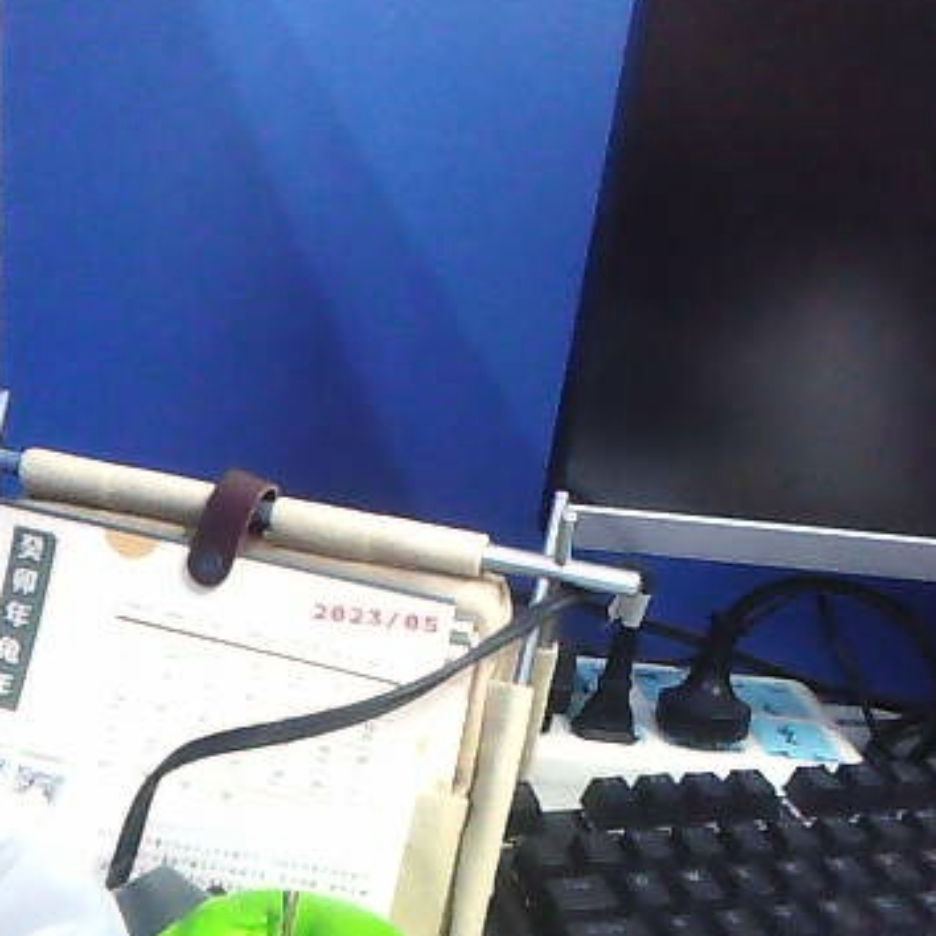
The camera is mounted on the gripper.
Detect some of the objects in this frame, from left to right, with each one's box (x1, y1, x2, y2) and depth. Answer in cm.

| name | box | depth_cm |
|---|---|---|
| white power strip | [524, 658, 859, 812] | 53.3 |
| black power plug | [571, 624, 637, 743] | 50.1 |
| black power plug | [656, 616, 751, 751] | 50.0 |

